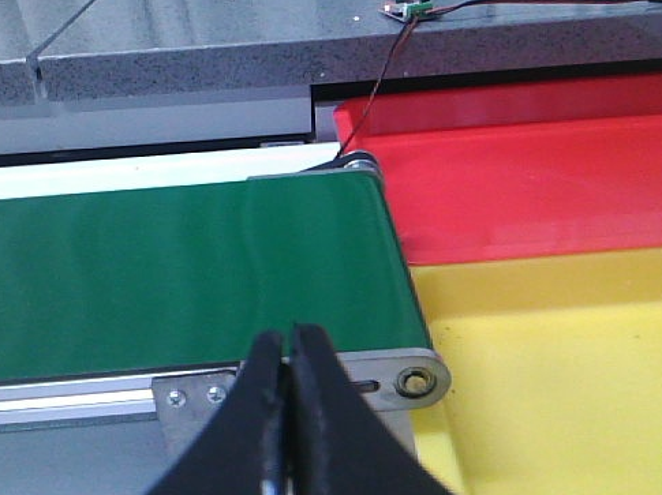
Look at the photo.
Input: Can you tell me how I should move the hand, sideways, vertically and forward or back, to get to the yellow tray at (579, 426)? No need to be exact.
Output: Right: 13cm, then down: 13cm, then forward: 15cm.
